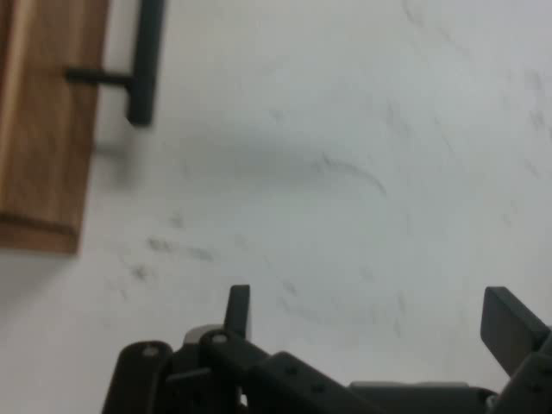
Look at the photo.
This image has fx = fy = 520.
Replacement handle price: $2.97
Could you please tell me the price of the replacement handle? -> The replacement handle costs $2.97.
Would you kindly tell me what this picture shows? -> The picture shows a black gripper over a scuffed white surface, with part of a brown wooden object with a black handle at the upper left.
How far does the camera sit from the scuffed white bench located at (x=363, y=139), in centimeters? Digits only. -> 38.8
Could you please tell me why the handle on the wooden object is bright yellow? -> It's actually black, not yellow.
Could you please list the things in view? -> A wooden object with a black handle, a scuffed white surface and the black jaws of a gripper are in view.
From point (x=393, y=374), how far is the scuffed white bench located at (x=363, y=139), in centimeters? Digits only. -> 17.0
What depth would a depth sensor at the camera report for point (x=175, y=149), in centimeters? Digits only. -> 38.7
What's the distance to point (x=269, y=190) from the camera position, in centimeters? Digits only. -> 38.2
